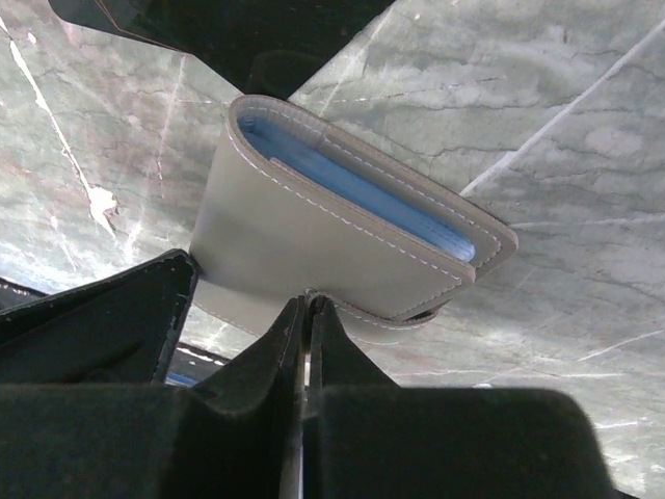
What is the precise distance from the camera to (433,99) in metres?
0.097

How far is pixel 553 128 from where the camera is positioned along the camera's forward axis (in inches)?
3.70

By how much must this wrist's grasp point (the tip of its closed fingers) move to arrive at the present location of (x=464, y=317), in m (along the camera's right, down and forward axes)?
(0.054, 0.006, 0.010)

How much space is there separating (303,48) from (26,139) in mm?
119

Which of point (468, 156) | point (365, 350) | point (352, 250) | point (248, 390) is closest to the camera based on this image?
point (248, 390)

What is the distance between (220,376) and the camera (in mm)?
82

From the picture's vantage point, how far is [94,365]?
13.1cm

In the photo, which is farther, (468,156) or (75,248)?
(75,248)

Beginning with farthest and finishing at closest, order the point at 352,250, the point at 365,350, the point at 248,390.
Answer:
the point at 365,350
the point at 352,250
the point at 248,390

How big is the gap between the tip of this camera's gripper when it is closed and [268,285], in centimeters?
1.9

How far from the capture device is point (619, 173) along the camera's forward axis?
0.097 meters

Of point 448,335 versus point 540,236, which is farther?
point 448,335

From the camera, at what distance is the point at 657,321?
130 millimetres

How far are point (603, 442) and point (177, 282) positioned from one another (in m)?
0.197

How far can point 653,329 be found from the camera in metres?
0.133

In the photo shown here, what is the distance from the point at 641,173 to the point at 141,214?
0.521ft

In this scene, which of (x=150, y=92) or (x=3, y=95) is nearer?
(x=150, y=92)

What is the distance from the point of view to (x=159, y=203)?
162mm

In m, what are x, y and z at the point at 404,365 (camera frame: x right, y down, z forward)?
(0.032, 0.052, 0.204)

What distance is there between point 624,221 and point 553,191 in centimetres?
1.9

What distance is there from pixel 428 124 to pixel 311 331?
5.6cm

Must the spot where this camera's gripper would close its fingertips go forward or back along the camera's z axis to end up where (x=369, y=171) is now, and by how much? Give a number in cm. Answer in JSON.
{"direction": "back", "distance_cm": 3.2}

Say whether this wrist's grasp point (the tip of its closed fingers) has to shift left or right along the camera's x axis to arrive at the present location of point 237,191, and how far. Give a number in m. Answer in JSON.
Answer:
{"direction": "left", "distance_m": 0.020}

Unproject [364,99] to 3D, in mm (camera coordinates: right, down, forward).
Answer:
(7, -34, 102)

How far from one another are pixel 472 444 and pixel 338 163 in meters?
0.096

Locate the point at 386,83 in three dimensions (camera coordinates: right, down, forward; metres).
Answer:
(0.012, -0.036, 0.098)

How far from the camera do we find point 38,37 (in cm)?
11.8
